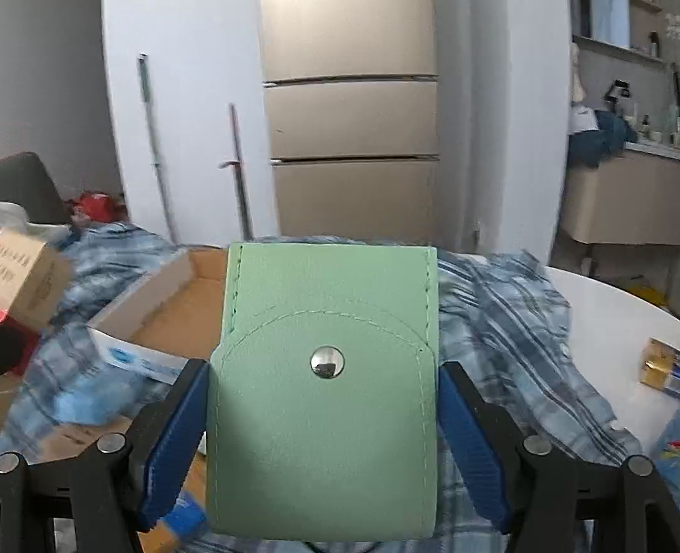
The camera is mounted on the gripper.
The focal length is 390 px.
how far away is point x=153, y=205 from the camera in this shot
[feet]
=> Looks like 5.9 feet.
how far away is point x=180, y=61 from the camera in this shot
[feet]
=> Looks like 4.8 feet.
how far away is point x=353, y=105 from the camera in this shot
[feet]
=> Looks like 3.6 feet.
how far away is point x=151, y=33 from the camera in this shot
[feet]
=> Looks like 4.6 feet.
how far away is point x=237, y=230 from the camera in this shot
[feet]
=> Looks like 6.1 feet.
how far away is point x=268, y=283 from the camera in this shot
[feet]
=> Looks like 0.4 feet.
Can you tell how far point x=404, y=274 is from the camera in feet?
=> Its depth is about 0.4 feet.
